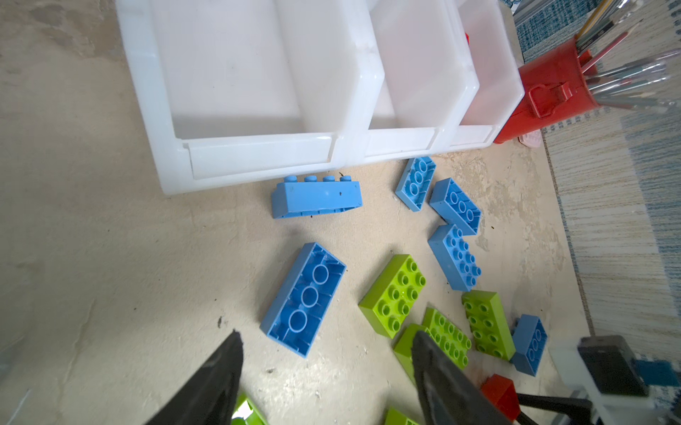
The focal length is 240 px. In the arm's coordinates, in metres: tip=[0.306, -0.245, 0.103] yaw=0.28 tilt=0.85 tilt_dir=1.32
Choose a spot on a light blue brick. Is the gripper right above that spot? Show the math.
Light blue brick: at (304, 299)
Where the gripper would land: (269, 314)
Gap right in the picture ≈ 0.024 m
Gap up in the picture ≈ 0.008 m
Picture right, in the arm's axes = (cos(yaw), sin(yaw)) = (cos(0.28), sin(0.28)) = (0.961, 0.276)
Picture up, in the arm's axes = (-sin(yaw), cos(yaw)) = (-0.276, 0.961)
Move = gap right × picture right + gap up × picture up = 0.024 × (0.961, 0.276) + 0.008 × (-0.276, 0.961) = (0.021, 0.014) m
Goal = tip + move = (0.306, -0.245) + (0.021, 0.014) = (0.327, -0.231) m
Distance to move = √(0.021² + 0.014²) = 0.025 m
Lined up (within 0.02 m)? 0.025 ≥ 0.02, so no
